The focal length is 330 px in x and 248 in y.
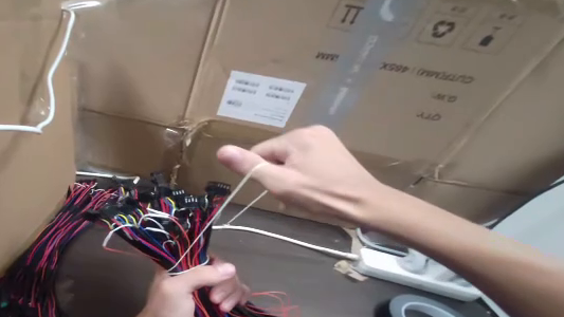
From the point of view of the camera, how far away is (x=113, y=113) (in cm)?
49.8

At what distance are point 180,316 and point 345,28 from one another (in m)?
0.45

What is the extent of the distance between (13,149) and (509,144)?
609 millimetres

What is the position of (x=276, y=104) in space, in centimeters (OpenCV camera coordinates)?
(-1.2, -9.9, 50.3)

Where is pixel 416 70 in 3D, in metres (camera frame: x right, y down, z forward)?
(0.146, -0.134, 0.495)

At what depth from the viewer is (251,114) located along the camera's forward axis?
50.7 cm

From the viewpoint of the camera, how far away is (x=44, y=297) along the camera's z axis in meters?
0.29

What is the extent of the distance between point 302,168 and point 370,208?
0.06m

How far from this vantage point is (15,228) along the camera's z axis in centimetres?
30.2

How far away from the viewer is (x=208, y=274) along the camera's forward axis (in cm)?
24.4

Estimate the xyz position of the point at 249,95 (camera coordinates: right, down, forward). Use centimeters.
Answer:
(-4.8, -11.5, 49.2)

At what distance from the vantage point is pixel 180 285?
23.4cm

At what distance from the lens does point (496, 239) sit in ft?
0.81

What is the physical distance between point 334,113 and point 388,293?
349 mm

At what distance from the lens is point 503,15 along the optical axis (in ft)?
1.55

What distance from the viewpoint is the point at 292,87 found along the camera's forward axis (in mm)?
490
